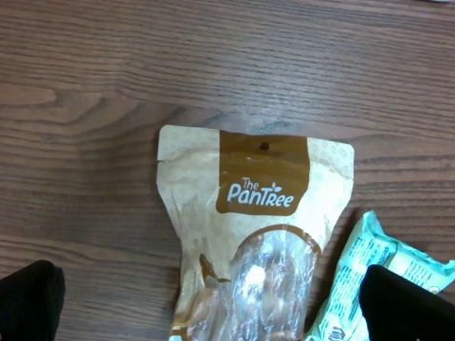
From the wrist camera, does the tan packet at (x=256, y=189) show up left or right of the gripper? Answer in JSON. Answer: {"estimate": "right"}
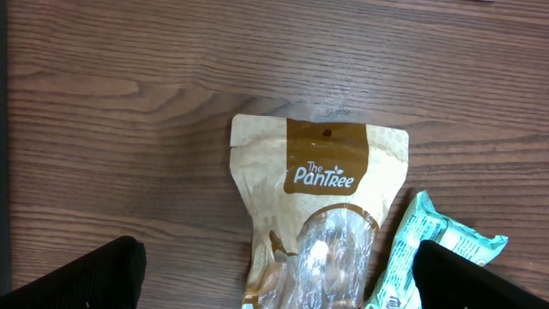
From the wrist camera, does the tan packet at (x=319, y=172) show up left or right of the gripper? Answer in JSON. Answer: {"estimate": "right"}
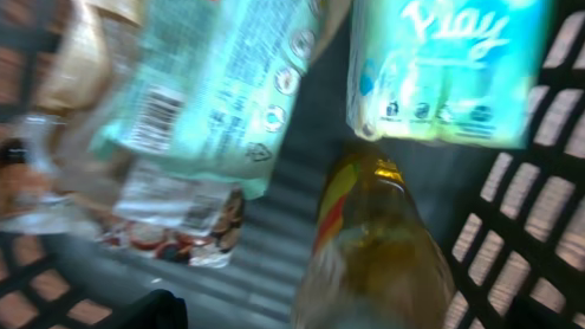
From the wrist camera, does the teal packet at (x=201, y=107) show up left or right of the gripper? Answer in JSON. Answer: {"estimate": "left"}
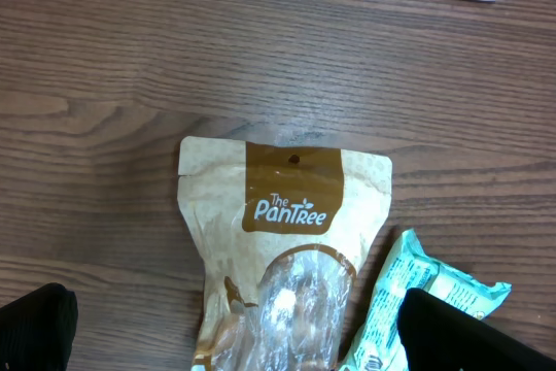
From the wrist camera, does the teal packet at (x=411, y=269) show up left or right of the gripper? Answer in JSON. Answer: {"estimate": "right"}
